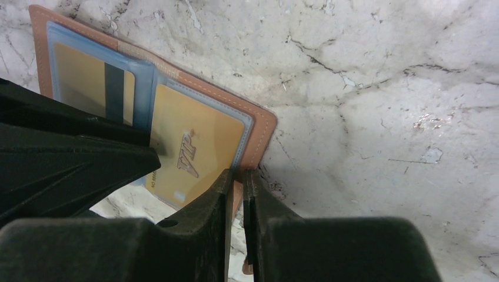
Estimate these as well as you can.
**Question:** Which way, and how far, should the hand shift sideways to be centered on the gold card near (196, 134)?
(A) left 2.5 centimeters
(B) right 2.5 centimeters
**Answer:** (A)

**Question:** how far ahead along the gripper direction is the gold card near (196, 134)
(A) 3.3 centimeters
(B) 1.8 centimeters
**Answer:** (B)

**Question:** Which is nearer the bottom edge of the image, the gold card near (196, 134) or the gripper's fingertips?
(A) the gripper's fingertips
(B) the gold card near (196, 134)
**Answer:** (A)

